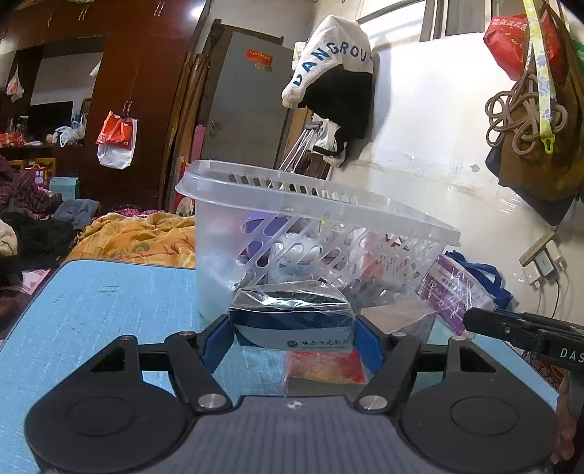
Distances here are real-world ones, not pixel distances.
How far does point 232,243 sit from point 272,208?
43 mm

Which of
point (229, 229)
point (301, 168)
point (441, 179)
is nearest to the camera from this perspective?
point (229, 229)

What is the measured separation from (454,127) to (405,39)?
661mm

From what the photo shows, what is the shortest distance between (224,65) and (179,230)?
6.597 ft

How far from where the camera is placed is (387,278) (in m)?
0.26

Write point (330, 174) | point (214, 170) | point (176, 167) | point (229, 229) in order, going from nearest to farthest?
1. point (229, 229)
2. point (214, 170)
3. point (330, 174)
4. point (176, 167)

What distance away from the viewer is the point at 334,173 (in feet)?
5.14

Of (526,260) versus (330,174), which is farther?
(330,174)

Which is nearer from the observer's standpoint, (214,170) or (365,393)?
(365,393)

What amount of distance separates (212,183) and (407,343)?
0.520 ft

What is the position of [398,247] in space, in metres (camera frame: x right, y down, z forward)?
(0.098, -0.012, 0.241)

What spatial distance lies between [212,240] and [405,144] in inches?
43.35

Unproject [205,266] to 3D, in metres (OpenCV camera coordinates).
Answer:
(-0.074, 0.006, 0.224)

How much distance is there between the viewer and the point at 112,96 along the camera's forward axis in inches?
62.23

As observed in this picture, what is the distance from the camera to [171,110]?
6.062 feet

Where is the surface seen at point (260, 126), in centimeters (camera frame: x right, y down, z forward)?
(-32.1, -131.7, 245.8)

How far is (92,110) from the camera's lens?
155.7 cm

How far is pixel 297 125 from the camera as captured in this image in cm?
240.5

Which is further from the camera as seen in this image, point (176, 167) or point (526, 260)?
point (176, 167)

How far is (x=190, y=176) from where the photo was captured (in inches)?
7.26

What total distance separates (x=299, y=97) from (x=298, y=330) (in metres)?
1.20

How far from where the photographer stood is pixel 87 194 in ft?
5.98

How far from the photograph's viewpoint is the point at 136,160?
1.91 m
